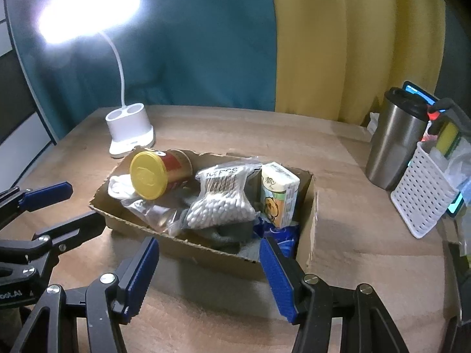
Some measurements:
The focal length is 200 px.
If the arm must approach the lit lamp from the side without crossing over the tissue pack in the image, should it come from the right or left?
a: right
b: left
b
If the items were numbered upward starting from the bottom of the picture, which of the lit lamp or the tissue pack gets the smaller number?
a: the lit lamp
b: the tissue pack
b
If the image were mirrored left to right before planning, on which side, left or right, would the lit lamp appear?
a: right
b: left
a
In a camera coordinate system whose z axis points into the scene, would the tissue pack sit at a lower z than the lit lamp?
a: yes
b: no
a
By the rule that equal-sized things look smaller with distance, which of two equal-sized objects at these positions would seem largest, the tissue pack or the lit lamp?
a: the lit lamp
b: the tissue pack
b
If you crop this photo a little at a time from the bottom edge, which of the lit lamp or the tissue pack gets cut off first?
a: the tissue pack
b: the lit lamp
a
